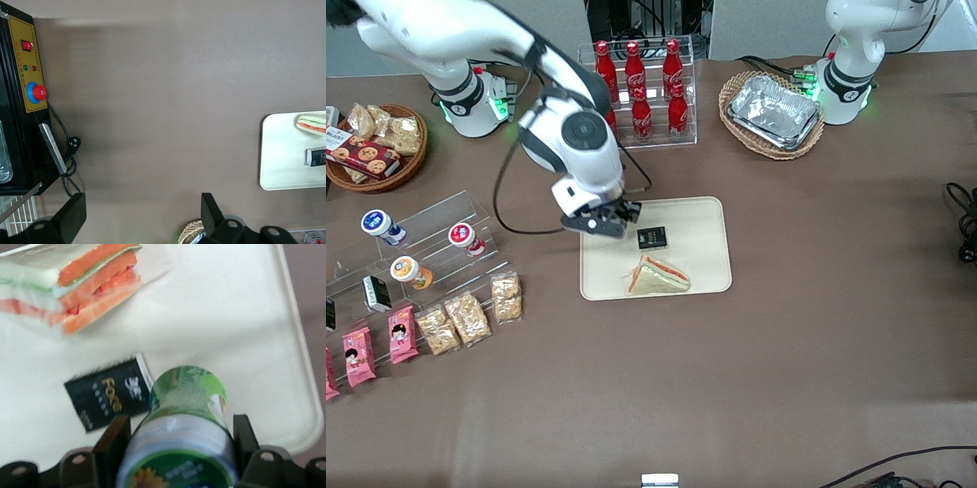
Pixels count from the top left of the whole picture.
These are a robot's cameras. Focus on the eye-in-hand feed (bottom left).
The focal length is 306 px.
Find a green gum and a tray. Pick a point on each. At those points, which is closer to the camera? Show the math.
Green gum: at (183, 427), depth ≈ 12.9 cm
Tray: at (222, 291), depth ≈ 29.1 cm
Compare the depths: 12.9 < 29.1
Answer: green gum
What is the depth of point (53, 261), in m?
0.201
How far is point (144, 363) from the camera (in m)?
0.294
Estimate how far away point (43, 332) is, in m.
0.297
